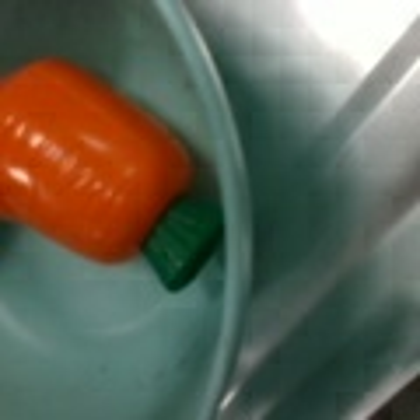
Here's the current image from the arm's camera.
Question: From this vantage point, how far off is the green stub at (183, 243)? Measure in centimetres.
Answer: I'd say 10.5 centimetres.

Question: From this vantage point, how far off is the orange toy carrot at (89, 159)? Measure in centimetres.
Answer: I'd say 10.4 centimetres.

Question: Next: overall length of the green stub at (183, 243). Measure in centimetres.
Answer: My estimate is 1.8 centimetres.

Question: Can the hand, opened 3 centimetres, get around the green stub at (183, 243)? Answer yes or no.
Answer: yes

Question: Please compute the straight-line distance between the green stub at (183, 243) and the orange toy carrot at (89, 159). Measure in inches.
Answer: It comes to 1.0 inches.

